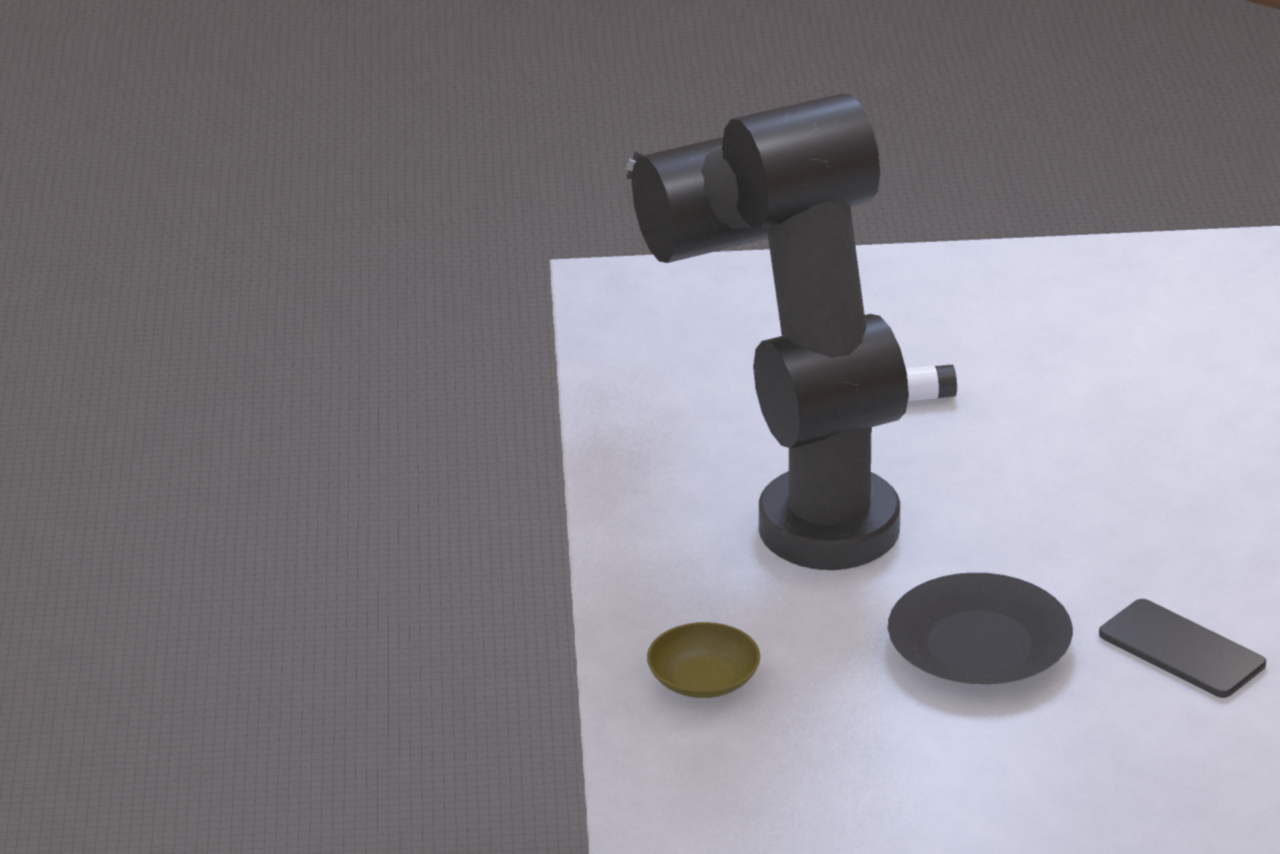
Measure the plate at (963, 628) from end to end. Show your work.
True span ~ 16.9 cm
Edges: (888, 628), (1072, 628)
Span in pixels = 1072 - 888 = 184 px
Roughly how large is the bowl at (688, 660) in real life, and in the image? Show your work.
True span ~ 10.2 cm
Edges: (647, 660), (759, 660)
Span in pixels = 759 - 647 = 112 px
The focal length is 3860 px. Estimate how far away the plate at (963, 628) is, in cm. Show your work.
Depth = focal length * true span / span in pixels = 3860 * 16.9 / 184 = 354.5 cm
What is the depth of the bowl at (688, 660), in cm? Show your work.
Depth = focal length * true span / span in pixels = 3860 * 10.2 / 112 = 351.5 cm
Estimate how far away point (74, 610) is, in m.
4.73
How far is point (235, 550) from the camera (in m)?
4.83
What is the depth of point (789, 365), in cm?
355.9
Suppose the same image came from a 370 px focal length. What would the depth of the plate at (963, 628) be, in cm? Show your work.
Depth = focal length * true span / span in pixels = 370 * 16.9 / 184 = 34.0 cm
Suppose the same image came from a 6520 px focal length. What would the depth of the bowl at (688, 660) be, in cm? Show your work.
Depth = focal length * true span / span in pixels = 6520 * 10.2 / 112 = 593.8 cm
